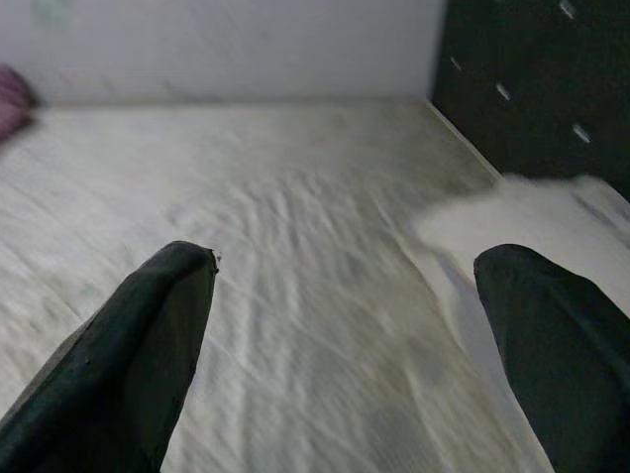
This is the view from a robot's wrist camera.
Operator: Of the two, the point at column 443, row 117 and the point at column 306, row 274, which is closest to the camera?
Robot: The point at column 306, row 274.
Operator: Find out if the point at column 513, row 329 is farther than 4cm from the camera
Answer yes or no.
Robot: Yes.
Operator: Which is farther away in this picture, the point at column 260, row 261 or the point at column 198, row 433?
Robot: The point at column 260, row 261.
Operator: Tell me the distance from the camera to the point at column 53, row 230. (Unit: centimetres)
Robot: 77.5cm.
Operator: From where this photo was taken, how far away is the point at column 277, row 434? (Unit: centimetres)
Robot: 47.0cm.
